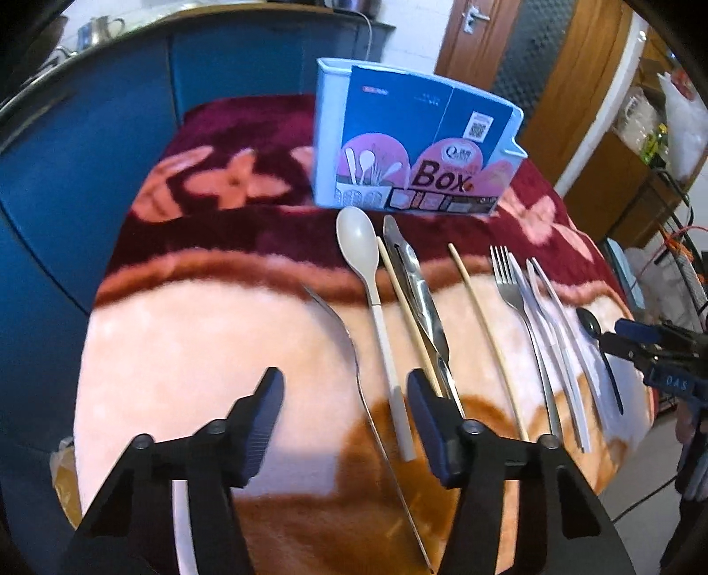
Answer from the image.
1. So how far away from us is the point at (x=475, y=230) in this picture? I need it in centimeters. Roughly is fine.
I'd say 22 centimeters.
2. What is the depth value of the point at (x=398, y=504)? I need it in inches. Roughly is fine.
Close to 4 inches.
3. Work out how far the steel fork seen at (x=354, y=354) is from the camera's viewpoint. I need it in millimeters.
Estimated at 150 millimeters.
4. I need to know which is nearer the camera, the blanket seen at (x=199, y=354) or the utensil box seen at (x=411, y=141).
The blanket, it seems.
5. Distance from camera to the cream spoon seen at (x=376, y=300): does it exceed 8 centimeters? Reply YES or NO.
YES.
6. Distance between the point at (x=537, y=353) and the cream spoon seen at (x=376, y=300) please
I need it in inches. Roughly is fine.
Estimated: 5 inches.
